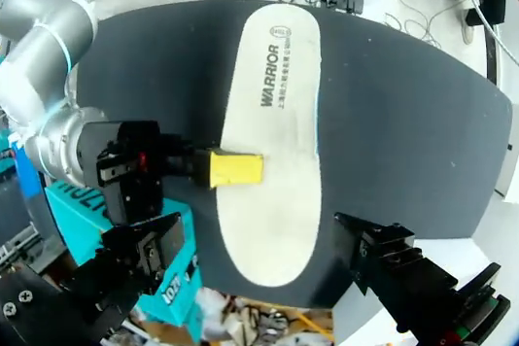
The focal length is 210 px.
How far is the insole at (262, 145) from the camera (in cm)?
15.7
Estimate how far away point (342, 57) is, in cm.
27.9
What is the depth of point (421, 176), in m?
0.30
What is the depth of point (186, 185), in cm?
38.5
